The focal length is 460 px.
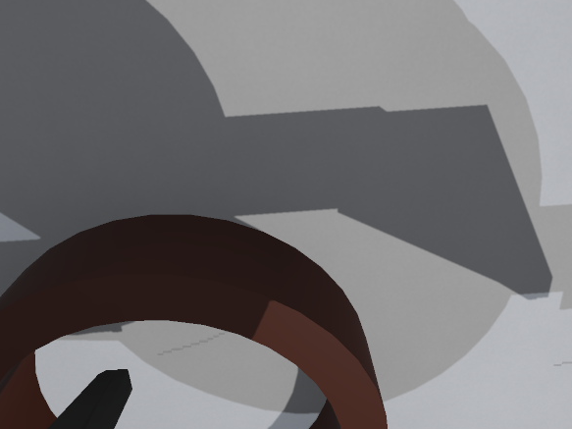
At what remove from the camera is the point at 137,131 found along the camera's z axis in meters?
0.095

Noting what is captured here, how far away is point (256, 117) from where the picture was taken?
94mm

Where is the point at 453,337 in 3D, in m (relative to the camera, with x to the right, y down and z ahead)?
(0.044, 0.032, 0.120)

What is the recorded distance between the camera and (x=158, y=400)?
0.127m

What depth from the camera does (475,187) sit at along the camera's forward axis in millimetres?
102

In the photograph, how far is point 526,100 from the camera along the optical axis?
0.307ft

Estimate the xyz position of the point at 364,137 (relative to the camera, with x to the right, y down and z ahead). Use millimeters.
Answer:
(16, -16, 97)

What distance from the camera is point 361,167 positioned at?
9.9 cm

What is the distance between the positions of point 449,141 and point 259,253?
0.047 meters

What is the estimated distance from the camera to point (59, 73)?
0.090m

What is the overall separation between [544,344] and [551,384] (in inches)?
0.61

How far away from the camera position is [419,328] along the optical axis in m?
0.119

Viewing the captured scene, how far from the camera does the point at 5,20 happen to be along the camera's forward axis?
0.086 meters

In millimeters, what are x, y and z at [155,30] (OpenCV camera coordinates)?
(-24, -34, 87)
